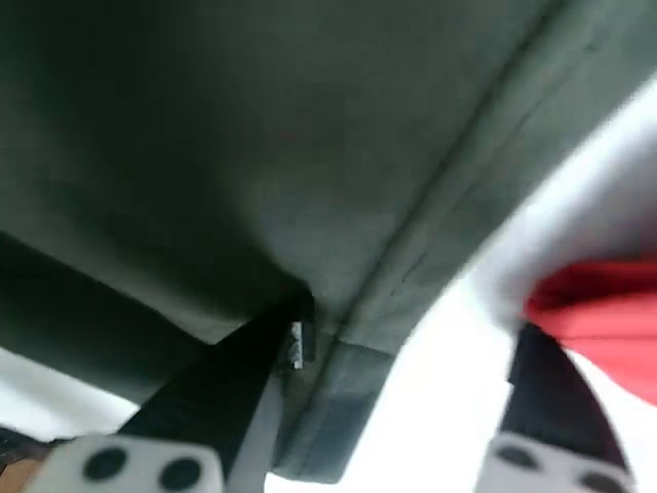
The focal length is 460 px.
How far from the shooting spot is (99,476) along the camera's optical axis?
70 millimetres

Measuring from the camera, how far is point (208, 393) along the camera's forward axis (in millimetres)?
94

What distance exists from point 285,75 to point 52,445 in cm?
28.1

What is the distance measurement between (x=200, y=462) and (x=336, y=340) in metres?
0.064

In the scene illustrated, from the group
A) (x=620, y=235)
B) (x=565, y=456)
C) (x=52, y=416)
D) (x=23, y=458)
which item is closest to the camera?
(x=565, y=456)

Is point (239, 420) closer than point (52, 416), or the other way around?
point (239, 420)

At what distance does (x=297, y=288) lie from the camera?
0.128 meters

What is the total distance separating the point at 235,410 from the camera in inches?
3.54

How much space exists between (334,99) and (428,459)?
0.416 ft

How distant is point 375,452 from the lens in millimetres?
167

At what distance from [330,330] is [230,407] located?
1.88 inches

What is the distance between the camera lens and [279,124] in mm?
99

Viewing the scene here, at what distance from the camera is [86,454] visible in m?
0.073

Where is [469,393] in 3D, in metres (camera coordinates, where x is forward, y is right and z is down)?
(0.129, 0.036, 0.041)

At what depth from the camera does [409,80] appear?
89 millimetres

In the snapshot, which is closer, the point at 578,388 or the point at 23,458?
the point at 578,388

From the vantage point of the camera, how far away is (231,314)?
0.454ft

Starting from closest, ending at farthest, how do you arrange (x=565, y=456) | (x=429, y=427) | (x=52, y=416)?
(x=565, y=456), (x=429, y=427), (x=52, y=416)

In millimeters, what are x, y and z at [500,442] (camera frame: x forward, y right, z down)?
(79, 27, 33)

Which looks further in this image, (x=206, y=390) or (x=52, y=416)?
(x=52, y=416)

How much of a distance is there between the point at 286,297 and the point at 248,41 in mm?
68

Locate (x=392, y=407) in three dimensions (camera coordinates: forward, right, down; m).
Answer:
(0.142, 0.016, 0.049)

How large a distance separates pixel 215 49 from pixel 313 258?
5.4 cm
